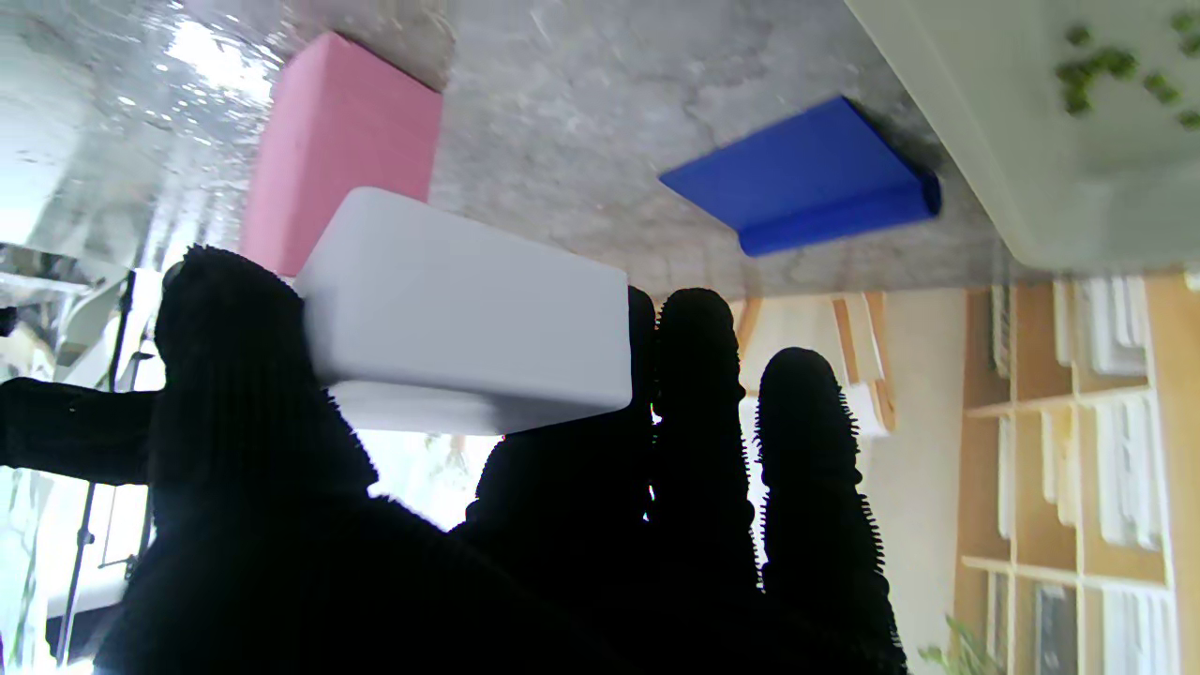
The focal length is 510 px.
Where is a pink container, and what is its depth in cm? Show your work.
Location: (356, 113)
Edge pixels: (261, 143), (430, 182)
Span in the image = sqrt((430 - 261)**2 + (182 - 143)**2) = 173 px
Real span ~ 7.3 cm
Distance from the camera = focal length * real span / span in the image = 510 * 7.3 / 173 = 21.5 cm
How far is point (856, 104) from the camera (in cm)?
22.0
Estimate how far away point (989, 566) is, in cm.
35.8
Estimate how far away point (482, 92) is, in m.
0.24
